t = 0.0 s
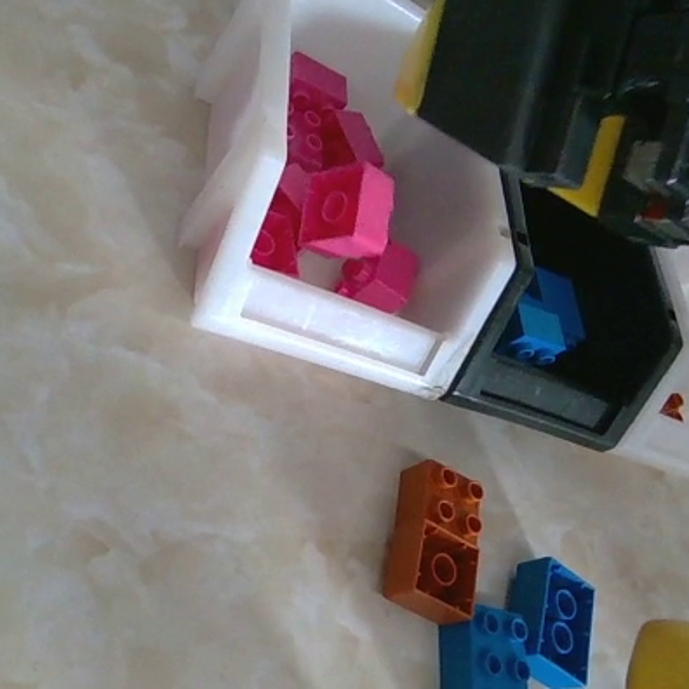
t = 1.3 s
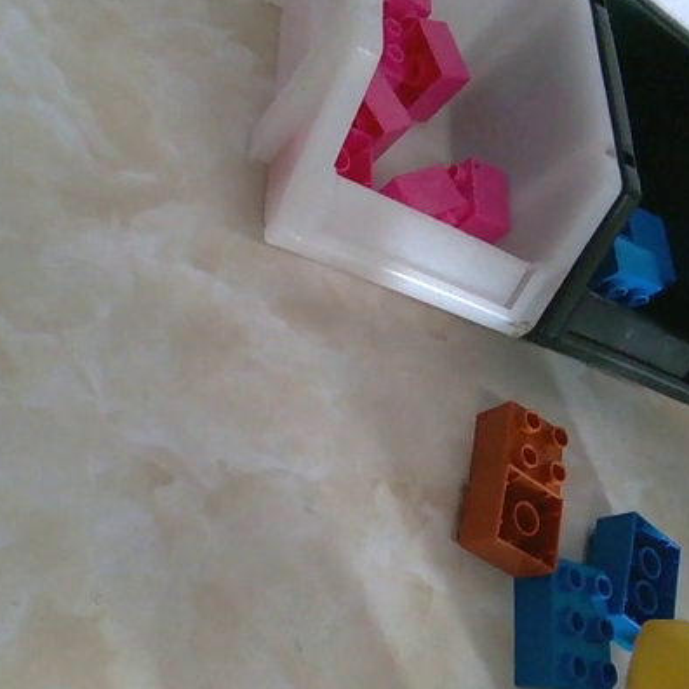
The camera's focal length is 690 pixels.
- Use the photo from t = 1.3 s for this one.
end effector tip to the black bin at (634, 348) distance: 27.1 centimetres.
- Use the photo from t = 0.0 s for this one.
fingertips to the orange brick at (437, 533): 19.9 centimetres.
